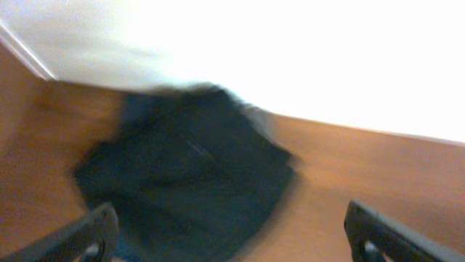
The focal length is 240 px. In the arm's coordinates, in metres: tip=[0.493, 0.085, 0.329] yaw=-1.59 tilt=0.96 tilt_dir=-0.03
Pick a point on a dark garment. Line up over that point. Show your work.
Dark garment: at (191, 175)
Going straight down, the gripper lands at: (227, 248)
Gap right in the image ≈ -0.063 m
Gap up in the image ≈ 0.111 m
Image right, in the arm's axes = (cos(yaw), sin(yaw)) = (cos(-1.59), sin(-1.59)) = (-0.019, -1.000)
Image up, in the arm's axes = (-sin(yaw), cos(yaw)) = (1.000, -0.019)
Move = gap right × image right + gap up × image up = -0.063 × (-0.019, -1.000) + 0.111 × (1.000, -0.019) = (0.112, 0.061) m
Target = tip + move = (0.493, 0.085) + (0.112, 0.061) = (0.605, 0.146) m
Distance to move = √(0.112² + 0.061²) = 0.128 m
Lined up to begin with (within 0.02 m)? 0.128 ≥ 0.02, so no
